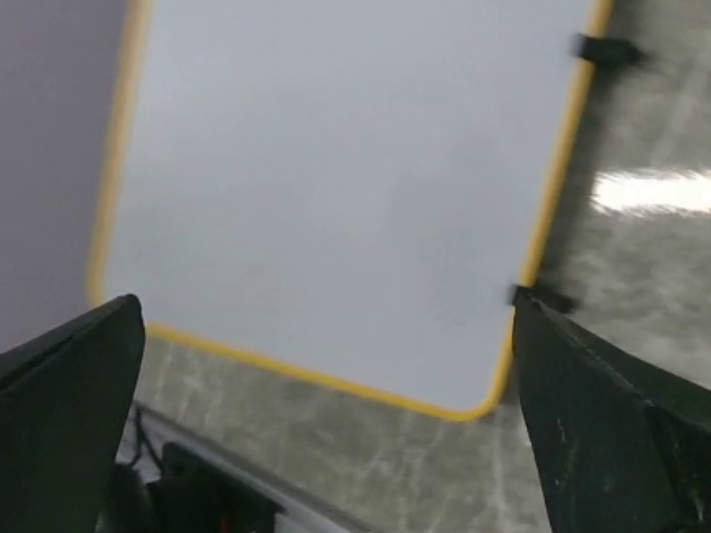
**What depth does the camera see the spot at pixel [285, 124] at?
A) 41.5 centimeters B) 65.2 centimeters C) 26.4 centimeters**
A

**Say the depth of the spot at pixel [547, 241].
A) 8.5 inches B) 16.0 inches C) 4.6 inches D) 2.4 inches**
B

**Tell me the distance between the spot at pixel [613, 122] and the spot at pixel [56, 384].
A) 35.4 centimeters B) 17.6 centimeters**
A

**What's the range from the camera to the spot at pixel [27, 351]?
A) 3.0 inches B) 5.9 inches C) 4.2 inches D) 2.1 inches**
C

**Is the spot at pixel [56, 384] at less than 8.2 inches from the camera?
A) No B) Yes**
B

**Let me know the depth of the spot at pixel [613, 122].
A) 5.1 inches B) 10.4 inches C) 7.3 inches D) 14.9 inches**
D

